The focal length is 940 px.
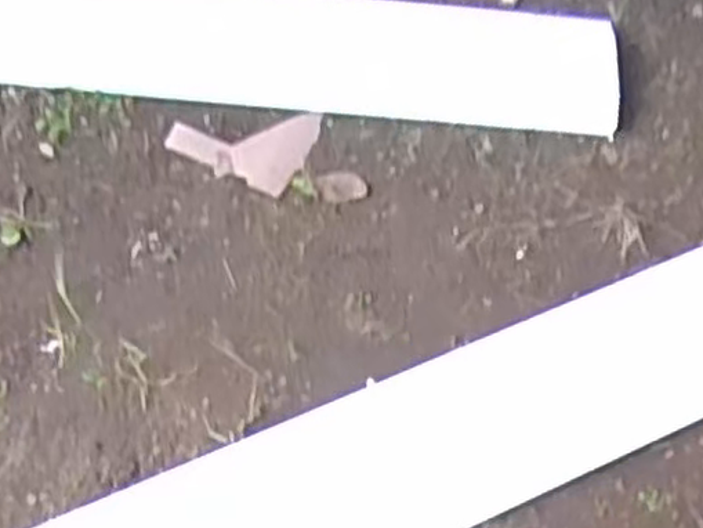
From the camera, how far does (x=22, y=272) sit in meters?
0.616

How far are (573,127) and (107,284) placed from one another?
35.0cm

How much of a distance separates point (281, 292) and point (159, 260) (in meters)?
0.085

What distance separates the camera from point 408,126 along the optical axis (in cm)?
68.9

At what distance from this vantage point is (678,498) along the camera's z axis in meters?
0.564

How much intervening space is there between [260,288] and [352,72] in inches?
7.63

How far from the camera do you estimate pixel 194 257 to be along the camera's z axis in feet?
2.058

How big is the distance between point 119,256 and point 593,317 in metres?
0.316

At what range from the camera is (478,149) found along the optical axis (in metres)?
0.679

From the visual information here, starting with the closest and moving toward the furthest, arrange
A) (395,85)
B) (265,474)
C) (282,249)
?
(265,474) < (282,249) < (395,85)

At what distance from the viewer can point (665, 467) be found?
0.572m

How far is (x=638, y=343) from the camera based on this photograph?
60.1 cm

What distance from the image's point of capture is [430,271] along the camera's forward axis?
0.630 metres

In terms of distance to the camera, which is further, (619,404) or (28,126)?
(28,126)

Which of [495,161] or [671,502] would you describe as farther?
[495,161]

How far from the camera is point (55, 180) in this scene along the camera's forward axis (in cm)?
65.4

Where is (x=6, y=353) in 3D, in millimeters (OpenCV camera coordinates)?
(-219, 57, 588)

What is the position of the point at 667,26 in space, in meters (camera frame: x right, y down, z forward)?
(0.249, -0.186, 0.746)

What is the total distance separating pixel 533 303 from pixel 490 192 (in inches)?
3.49

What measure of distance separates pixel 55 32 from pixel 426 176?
30.7 centimetres

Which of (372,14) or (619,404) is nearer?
(619,404)

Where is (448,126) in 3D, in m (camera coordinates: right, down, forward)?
(0.071, -0.101, 0.690)

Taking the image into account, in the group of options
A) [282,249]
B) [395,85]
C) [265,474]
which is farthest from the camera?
[395,85]
